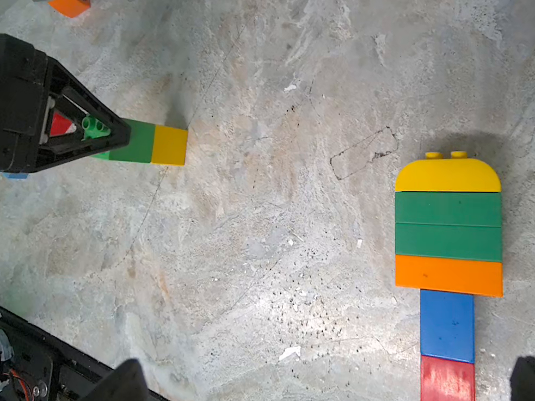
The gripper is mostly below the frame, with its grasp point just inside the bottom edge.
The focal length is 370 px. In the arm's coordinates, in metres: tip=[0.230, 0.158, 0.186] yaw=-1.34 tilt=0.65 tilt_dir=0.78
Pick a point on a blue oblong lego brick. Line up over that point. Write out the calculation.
Blue oblong lego brick: pixel (448, 310)
Spot straight below the gripper: (411, 275)
Error right in the image ~ 0.022 m
Error up in the image ~ -0.019 m
Image right, in the arm's axes = (cos(yaw), sin(yaw)) = (cos(-1.34), sin(-1.34)) = (0.229, -0.973)
Image up, in the arm's axes = (-sin(yaw), cos(yaw)) = (0.973, 0.229)
Move = error right * image right + error up * image up = 0.022 * (0.229, -0.973) + (-0.019) * (0.973, 0.229) = (-0.013, -0.026) m
Goal = tip + move = (0.230, 0.158) + (-0.013, -0.026) = (0.217, 0.132) m
Length of the move = sqrt((-0.013)**2 + (-0.026)**2) = 0.029 m
Lined up already (within 0.02 m)? 0.029 >= 0.02, so no
